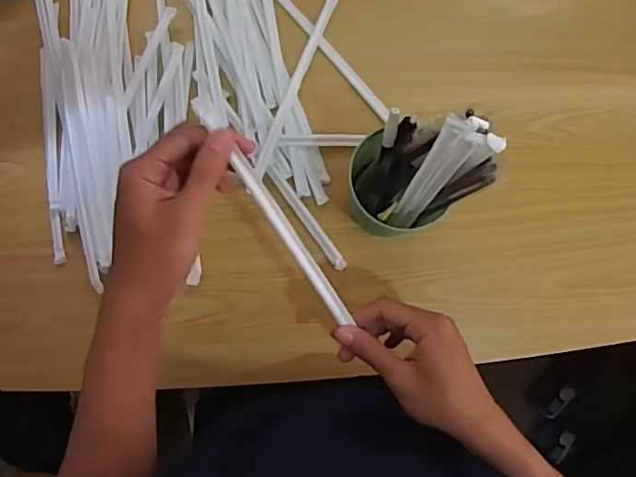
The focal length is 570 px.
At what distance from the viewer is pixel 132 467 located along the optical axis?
36.7 centimetres

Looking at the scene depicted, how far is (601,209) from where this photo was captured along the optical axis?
22.63 inches

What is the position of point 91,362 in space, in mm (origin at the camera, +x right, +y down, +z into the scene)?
(-159, 85, 367)

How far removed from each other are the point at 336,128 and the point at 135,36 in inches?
9.76

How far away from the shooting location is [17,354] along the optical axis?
55.7 cm

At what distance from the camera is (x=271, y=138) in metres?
0.557

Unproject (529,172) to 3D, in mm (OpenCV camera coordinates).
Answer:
(229, -72, 585)

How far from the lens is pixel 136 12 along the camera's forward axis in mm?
582

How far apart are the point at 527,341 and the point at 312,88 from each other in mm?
350

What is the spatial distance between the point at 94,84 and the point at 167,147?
24.8 cm

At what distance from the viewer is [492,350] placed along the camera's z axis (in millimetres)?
566

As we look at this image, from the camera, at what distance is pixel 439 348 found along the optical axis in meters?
0.407

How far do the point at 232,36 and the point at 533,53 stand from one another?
33.3 centimetres

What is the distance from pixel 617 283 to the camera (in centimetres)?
56.3

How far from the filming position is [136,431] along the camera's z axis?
372 mm

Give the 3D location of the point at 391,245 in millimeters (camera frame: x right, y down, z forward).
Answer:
(74, 7, 570)
